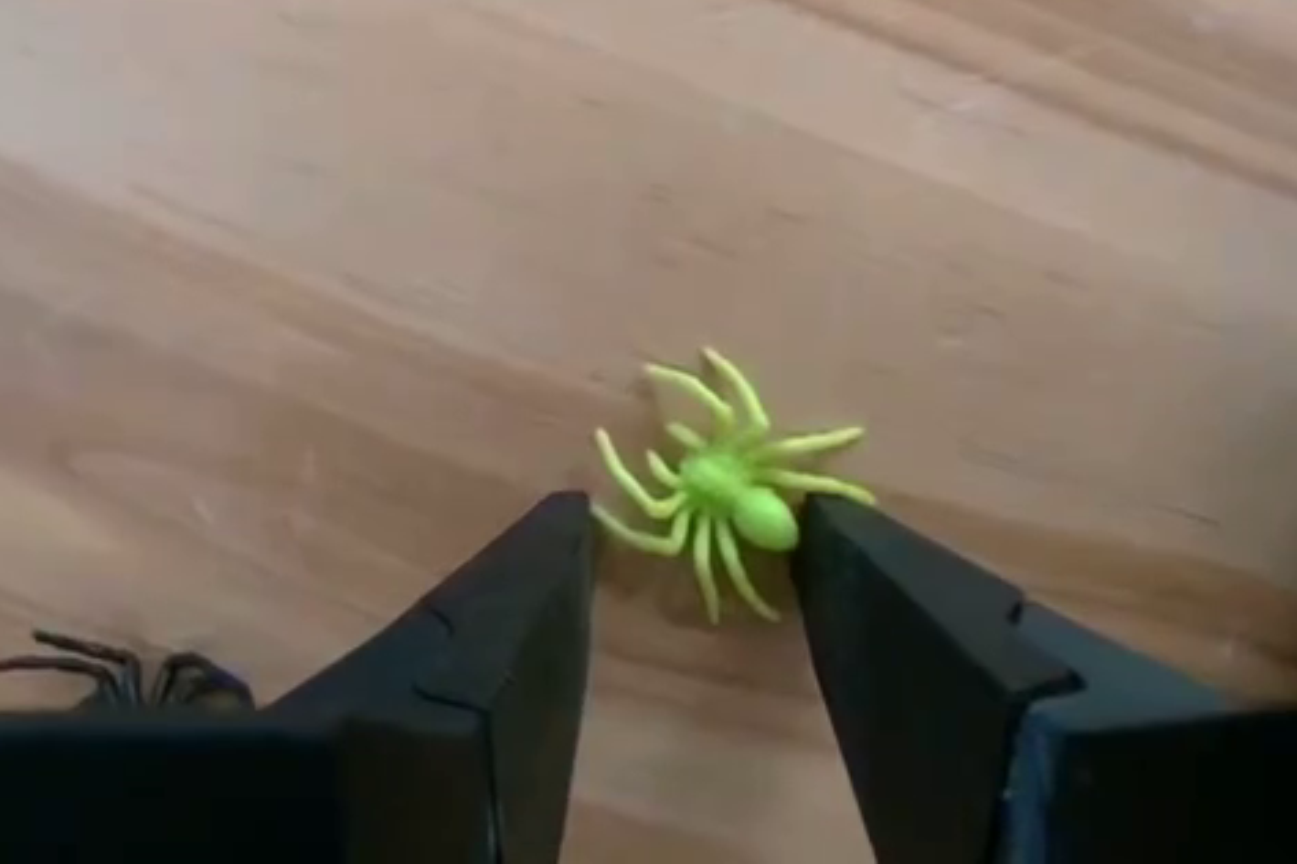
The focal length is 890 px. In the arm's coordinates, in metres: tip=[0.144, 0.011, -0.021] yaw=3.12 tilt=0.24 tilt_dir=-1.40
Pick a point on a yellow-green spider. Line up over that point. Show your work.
Yellow-green spider: at (722, 486)
Where the gripper would land: (707, 521)
Gap right in the image ≈ 0.002 m
Gap up in the image ≈ 0.006 m
Image right, in the arm's axes = (cos(yaw), sin(yaw)) = (cos(3.12), sin(3.12)) = (-1.000, 0.022)
Image up, in the arm's axes = (-sin(yaw), cos(yaw)) = (-0.022, -1.000)
Move = gap right × image right + gap up × image up = 0.002 × (-1.000, 0.022) + 0.006 × (-0.022, -1.000) = (-0.002, -0.006) m
Goal = tip + move = (0.144, 0.011) + (-0.002, -0.006) = (0.142, 0.005) m
Length of the move = √((-0.002)² + (-0.006)²) = 0.006 m
Lined up to begin with (within 0.02 m)? 0.006 < 0.02, so yes
